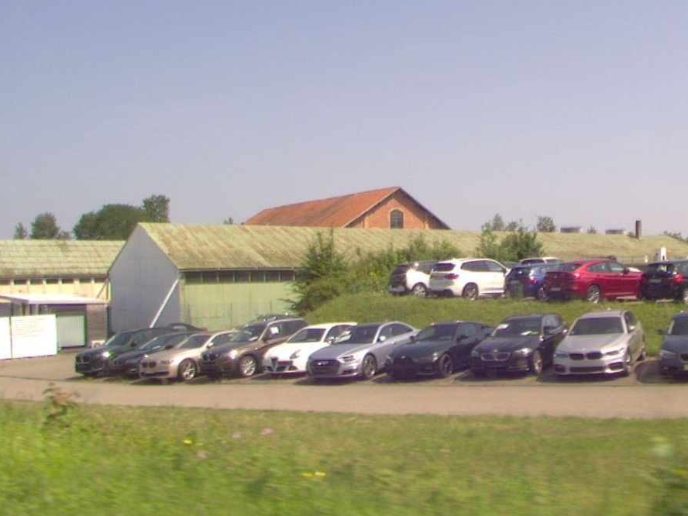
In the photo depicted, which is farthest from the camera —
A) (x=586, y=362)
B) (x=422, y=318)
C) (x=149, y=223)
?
(x=149, y=223)

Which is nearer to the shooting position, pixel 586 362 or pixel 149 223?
pixel 586 362

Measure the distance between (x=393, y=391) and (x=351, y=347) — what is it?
3503mm

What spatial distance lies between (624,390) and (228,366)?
44.2 ft

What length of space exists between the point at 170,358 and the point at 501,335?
11.8 meters

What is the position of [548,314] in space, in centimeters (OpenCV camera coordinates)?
(708, 185, 2550)

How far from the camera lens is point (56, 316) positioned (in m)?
42.8

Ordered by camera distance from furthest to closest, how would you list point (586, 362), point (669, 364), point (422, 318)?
point (422, 318) > point (586, 362) > point (669, 364)

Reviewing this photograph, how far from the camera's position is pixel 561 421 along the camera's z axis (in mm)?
12451

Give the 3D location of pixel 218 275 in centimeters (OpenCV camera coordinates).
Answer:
(-748, 107, 4861)

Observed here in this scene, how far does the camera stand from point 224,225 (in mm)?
57604

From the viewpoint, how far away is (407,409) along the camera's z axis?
15.9 metres

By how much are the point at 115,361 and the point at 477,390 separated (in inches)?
626

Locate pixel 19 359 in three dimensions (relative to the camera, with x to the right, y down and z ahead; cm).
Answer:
(-1588, 491, 4101)

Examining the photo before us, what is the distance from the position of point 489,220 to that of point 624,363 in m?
28.4

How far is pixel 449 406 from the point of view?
15801mm

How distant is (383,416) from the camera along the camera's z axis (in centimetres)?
1507

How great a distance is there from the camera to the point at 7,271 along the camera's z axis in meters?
79.1

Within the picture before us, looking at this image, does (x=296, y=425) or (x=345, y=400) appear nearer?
(x=296, y=425)

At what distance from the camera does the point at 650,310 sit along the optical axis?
23.7 meters

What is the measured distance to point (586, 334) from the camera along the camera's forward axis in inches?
804

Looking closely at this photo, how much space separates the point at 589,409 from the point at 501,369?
18.5ft

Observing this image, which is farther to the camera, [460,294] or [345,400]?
[460,294]
